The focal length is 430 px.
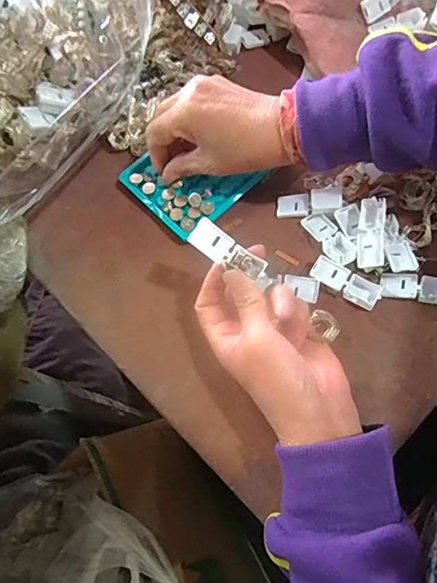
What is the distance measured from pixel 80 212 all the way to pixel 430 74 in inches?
11.66

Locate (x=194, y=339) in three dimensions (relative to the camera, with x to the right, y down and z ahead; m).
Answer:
(-0.018, 0.039, 0.342)

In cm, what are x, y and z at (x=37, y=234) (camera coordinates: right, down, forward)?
(-15.8, -4.8, 40.3)

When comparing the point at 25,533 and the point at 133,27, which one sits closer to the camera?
the point at 133,27

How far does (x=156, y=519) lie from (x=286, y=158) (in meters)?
0.462

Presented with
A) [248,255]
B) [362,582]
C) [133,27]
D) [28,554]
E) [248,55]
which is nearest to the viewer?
[362,582]

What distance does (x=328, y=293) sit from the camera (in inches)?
13.33

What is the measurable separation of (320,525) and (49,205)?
0.346 m

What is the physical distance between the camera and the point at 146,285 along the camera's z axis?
1.211 feet

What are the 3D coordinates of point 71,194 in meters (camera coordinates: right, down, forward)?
(-0.132, -0.087, 0.416)

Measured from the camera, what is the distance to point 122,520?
0.473 metres

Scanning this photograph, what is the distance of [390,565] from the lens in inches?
8.78

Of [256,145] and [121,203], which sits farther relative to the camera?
[121,203]

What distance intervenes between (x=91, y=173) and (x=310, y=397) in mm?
295

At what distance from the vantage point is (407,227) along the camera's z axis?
34.5 centimetres

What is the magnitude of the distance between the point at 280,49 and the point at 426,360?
1.111 feet

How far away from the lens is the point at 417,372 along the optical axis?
305 mm

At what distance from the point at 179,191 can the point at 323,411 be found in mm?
232

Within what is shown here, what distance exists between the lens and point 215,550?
55.2cm

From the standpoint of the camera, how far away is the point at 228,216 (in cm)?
38.1

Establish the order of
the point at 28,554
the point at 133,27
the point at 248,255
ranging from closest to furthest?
the point at 248,255, the point at 133,27, the point at 28,554

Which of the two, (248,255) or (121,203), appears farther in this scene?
(121,203)

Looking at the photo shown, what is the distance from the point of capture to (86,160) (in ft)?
1.398
